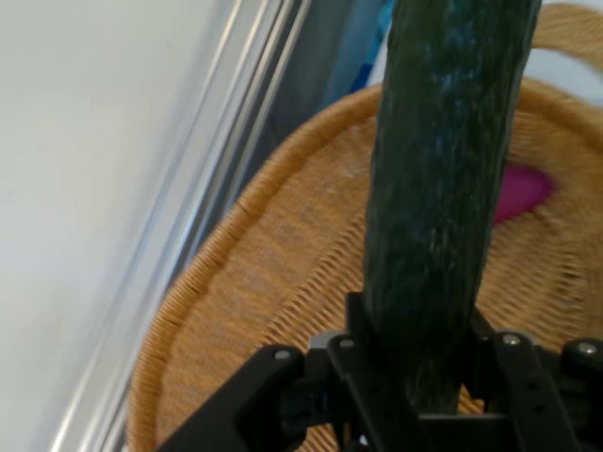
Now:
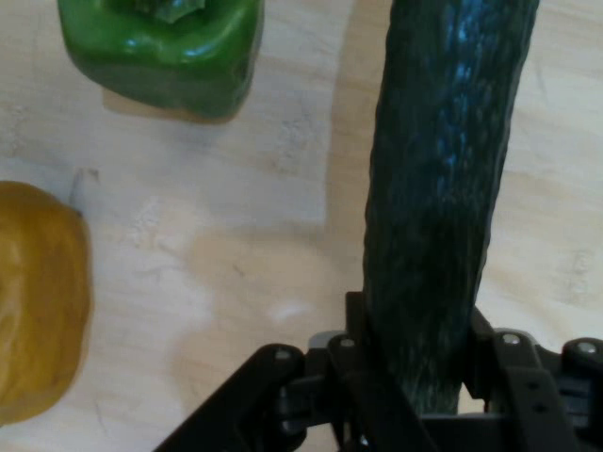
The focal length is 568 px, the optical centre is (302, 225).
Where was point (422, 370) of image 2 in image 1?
moved
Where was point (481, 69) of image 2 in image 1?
moved
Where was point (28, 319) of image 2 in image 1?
out of view
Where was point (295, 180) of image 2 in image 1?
out of view
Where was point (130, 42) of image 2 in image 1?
out of view
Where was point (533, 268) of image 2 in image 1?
out of view
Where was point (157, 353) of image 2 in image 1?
out of view
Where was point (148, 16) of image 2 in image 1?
out of view
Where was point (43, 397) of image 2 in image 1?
out of view
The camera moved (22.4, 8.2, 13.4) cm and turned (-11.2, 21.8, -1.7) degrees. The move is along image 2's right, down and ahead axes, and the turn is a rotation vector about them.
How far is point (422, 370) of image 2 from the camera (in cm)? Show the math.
In image 1: it moved, so can't triangulate
Depth by eye ≈ 15.1 cm
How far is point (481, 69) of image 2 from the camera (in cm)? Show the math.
In image 1: it moved, so can't triangulate
Depth by eye ≈ 12.9 cm
